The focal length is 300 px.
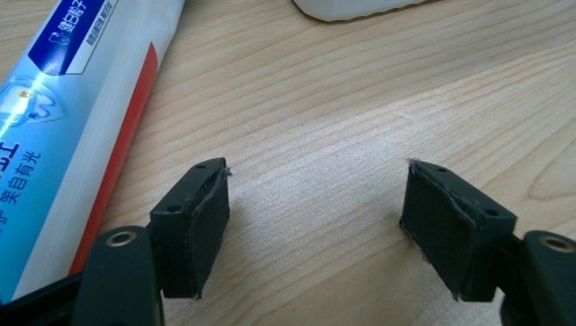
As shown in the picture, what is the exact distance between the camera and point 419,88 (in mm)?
138

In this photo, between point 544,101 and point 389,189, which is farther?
point 544,101

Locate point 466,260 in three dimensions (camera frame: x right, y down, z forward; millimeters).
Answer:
(40, 22, 65)

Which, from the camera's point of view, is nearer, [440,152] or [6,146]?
[6,146]

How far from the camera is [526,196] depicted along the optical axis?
0.11m

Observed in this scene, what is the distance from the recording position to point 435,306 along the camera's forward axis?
0.09 meters

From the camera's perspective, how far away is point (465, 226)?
0.07 metres

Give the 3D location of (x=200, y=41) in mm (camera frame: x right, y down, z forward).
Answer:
(-46, -64, 153)

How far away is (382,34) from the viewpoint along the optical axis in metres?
0.16

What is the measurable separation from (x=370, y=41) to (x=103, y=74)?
124 mm

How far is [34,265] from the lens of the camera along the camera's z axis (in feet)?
0.23

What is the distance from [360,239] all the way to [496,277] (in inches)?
1.72

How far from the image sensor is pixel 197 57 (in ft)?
0.48

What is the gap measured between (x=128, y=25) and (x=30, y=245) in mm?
87

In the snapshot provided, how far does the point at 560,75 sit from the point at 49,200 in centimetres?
21.2

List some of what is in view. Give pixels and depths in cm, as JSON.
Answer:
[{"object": "tube", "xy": [68, 128], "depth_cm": 8.5}]

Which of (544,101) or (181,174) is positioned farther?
(544,101)

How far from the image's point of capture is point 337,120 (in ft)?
0.42
